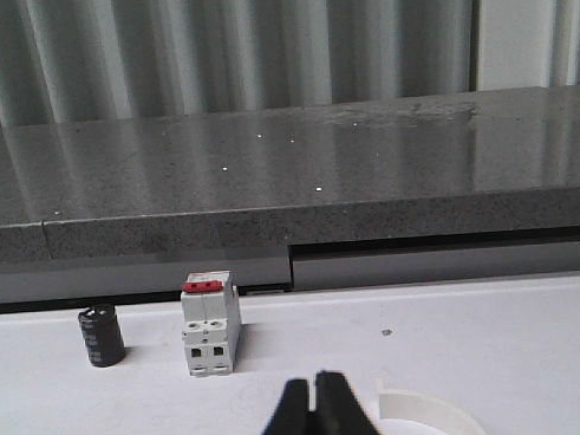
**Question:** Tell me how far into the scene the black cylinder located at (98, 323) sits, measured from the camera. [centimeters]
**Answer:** 48.1

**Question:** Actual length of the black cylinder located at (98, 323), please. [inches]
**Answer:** 2.1

